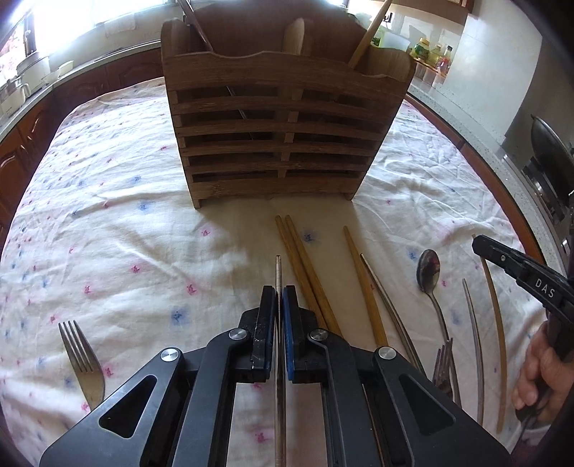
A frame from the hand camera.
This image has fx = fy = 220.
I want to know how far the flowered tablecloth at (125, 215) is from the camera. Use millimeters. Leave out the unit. 152
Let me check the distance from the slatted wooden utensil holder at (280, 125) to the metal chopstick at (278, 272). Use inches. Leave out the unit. 3.6
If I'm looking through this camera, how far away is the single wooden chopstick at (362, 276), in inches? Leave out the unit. 5.9
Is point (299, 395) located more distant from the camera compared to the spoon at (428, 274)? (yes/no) No.
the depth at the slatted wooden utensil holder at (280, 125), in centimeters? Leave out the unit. 12.1
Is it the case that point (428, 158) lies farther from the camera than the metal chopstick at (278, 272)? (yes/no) Yes.
